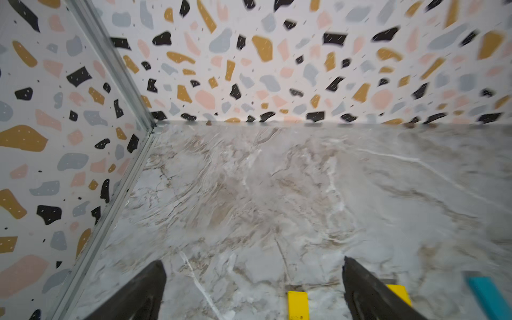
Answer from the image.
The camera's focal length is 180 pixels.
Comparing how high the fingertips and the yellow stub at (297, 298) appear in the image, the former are higher.
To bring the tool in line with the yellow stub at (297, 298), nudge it right.
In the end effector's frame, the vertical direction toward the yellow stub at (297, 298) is down.
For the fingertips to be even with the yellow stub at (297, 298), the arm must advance 0.100 m.
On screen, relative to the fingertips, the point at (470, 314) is lower.
